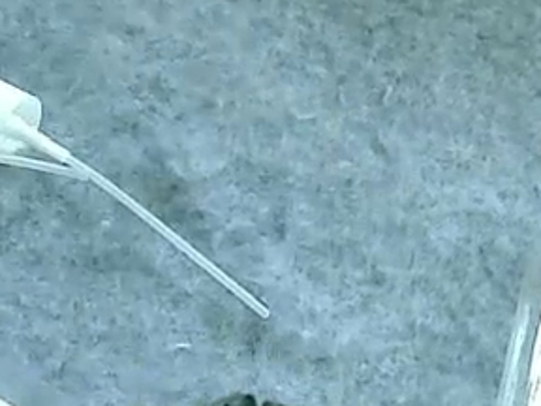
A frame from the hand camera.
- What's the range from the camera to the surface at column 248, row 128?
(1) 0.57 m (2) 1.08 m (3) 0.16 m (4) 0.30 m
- 4
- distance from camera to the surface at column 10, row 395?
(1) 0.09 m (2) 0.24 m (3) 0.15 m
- 2
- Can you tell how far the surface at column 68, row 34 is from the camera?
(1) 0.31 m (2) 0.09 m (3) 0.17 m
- 1
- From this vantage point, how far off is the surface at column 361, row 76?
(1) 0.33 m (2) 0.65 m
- 1
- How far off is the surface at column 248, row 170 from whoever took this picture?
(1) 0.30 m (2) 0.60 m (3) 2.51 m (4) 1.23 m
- 1
